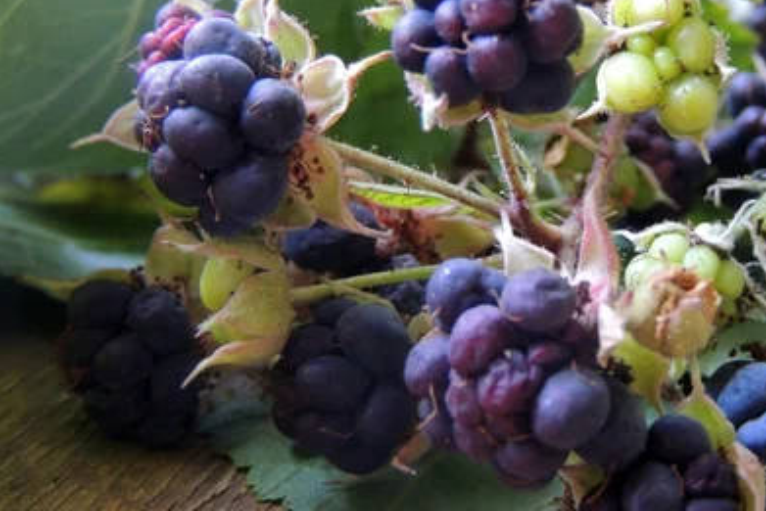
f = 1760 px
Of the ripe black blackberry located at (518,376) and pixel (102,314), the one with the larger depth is pixel (102,314).
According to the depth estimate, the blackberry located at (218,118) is 6.1 inches from the camera.
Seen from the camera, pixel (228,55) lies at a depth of 6.2 inches.
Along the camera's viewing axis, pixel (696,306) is 5.8 inches out.
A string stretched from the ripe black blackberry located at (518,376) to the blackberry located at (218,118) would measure 1.4 inches.
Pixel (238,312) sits 6.5 inches from the camera.
